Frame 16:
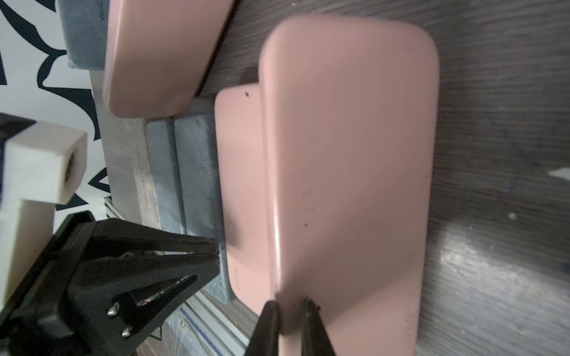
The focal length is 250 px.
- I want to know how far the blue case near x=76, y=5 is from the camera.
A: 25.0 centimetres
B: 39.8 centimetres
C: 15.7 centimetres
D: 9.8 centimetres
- A
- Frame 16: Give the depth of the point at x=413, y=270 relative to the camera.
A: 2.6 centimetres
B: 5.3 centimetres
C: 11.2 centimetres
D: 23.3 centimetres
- C
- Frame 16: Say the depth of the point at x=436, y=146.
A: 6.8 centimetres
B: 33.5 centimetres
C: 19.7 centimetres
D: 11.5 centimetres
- D
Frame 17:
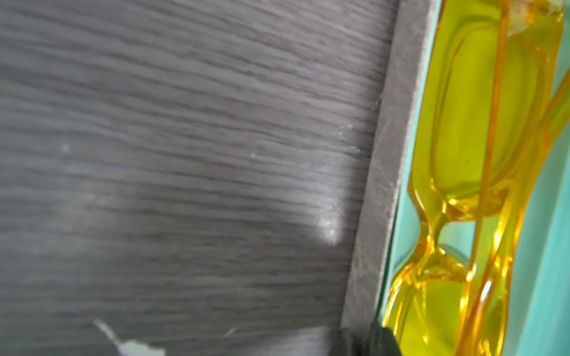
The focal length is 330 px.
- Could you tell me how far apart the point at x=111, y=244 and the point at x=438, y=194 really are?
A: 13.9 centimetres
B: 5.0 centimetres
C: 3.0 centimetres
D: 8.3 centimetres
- D
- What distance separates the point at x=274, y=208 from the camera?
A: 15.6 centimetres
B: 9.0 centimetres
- B
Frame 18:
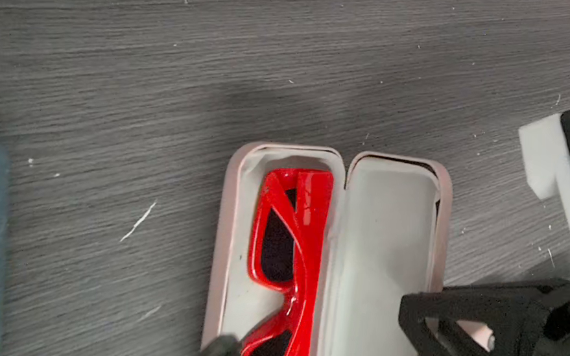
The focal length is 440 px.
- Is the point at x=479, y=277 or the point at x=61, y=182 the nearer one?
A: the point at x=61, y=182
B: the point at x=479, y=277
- A
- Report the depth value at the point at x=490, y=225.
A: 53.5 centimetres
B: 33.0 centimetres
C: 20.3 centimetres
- B
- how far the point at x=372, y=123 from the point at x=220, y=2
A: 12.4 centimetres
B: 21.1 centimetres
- A
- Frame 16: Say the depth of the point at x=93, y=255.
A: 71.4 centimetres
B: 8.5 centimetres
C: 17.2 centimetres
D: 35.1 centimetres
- C
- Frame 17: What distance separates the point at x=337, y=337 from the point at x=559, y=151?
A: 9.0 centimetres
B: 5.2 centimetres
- A
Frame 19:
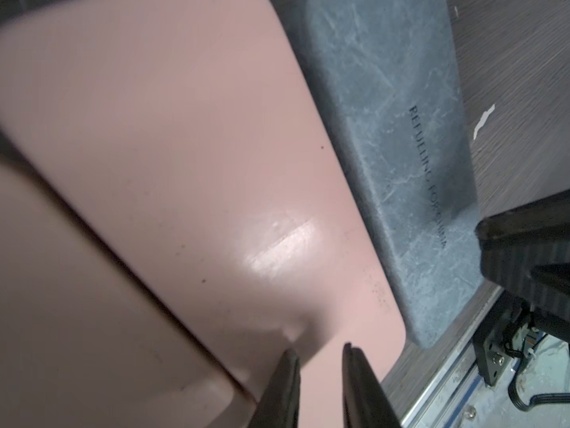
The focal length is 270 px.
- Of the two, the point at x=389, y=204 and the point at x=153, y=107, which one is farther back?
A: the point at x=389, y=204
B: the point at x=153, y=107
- A
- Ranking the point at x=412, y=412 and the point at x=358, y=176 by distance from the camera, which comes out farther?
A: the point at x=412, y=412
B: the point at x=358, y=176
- A
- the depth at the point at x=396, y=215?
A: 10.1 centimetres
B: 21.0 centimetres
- A
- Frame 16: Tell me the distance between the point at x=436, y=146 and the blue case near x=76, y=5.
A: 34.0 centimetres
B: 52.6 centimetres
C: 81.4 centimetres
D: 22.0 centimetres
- A
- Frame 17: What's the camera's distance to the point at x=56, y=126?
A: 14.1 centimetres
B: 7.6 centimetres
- B
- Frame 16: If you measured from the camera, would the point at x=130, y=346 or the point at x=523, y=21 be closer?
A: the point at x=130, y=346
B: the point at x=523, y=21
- B
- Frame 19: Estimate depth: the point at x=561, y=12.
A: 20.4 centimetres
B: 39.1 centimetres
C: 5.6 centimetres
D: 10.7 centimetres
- A
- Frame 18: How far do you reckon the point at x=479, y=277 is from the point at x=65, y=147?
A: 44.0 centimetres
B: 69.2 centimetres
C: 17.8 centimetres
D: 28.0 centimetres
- D
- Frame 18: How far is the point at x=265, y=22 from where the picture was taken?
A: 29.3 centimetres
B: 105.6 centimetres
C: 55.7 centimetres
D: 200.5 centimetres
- A
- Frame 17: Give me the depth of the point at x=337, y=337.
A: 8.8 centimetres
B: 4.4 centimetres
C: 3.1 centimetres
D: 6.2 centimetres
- A
